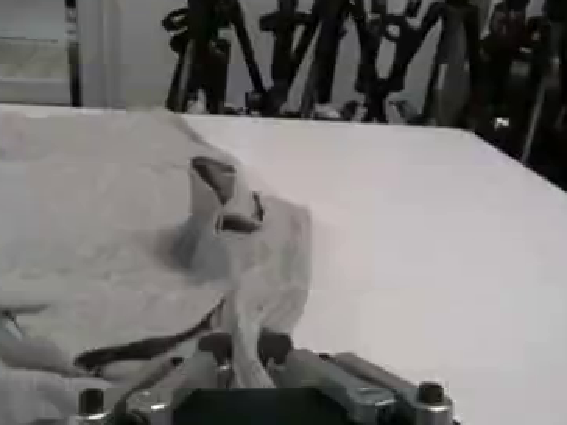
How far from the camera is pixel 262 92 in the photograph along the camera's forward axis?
1.10 m

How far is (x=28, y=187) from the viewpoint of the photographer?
1.138 feet

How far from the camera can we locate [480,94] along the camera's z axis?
115.5cm

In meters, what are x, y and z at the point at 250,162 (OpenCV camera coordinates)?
(-0.031, -0.044, 0.459)

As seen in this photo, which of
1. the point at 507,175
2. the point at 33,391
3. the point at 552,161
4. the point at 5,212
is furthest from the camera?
the point at 552,161

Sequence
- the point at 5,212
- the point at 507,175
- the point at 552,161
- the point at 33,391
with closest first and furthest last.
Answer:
the point at 33,391
the point at 5,212
the point at 507,175
the point at 552,161

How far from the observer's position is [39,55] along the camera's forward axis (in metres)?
1.05

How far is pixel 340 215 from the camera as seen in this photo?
1.250 ft

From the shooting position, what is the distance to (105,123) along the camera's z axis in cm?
49.3

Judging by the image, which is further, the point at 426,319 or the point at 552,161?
the point at 552,161

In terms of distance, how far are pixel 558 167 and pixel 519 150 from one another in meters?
0.10

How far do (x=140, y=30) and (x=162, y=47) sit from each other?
7.1 cm

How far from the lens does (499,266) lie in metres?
0.34

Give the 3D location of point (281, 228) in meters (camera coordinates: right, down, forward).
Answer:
(-0.002, 0.010, 0.323)

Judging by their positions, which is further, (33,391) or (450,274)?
(450,274)

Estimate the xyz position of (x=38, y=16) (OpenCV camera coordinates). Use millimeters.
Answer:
(-562, -449, 1143)

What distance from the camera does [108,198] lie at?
34.5 centimetres

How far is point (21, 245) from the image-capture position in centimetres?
28.0

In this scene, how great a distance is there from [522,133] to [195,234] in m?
1.14

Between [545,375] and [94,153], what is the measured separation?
1.189 feet

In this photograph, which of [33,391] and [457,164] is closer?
[33,391]

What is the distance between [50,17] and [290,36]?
1.845 feet

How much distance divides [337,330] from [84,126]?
338 mm
